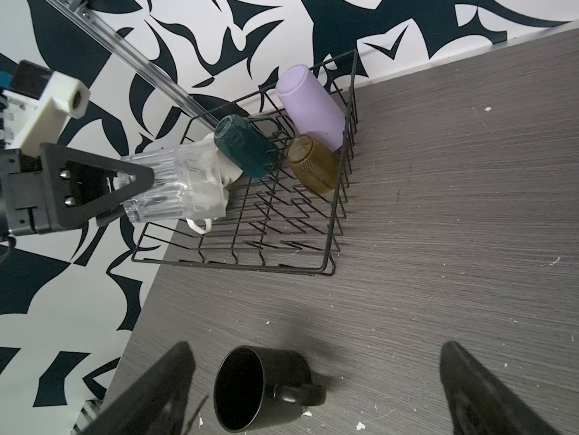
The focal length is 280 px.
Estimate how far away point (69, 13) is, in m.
0.594
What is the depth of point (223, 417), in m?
0.075
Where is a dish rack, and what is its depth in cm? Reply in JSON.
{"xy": [278, 230], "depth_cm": 48.6}
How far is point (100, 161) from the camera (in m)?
0.240
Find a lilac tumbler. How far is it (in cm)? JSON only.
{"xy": [312, 108], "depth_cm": 42.5}
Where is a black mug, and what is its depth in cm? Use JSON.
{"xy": [265, 387], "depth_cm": 30.3}
